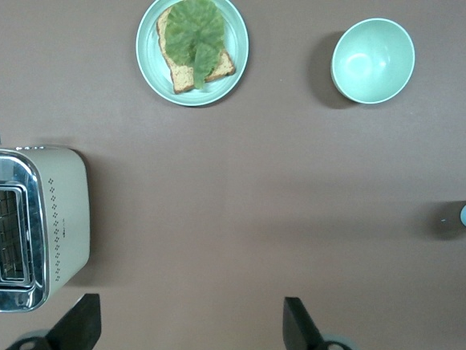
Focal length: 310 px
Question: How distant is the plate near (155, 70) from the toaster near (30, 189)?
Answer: 29.6 centimeters

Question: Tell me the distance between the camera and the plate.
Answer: 56.3 centimeters

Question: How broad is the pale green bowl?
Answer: 13.4 centimeters

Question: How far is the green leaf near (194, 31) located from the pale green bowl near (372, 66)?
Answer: 32.1 centimeters

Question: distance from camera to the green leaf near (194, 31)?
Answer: 53.2 centimeters

